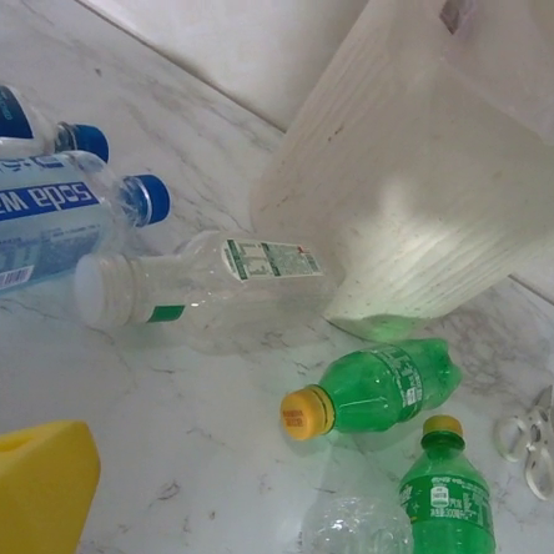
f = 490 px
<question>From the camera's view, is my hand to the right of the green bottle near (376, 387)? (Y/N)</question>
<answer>N</answer>
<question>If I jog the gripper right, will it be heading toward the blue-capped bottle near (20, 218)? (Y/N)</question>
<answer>N</answer>
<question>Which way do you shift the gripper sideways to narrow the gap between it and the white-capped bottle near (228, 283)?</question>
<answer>left</answer>
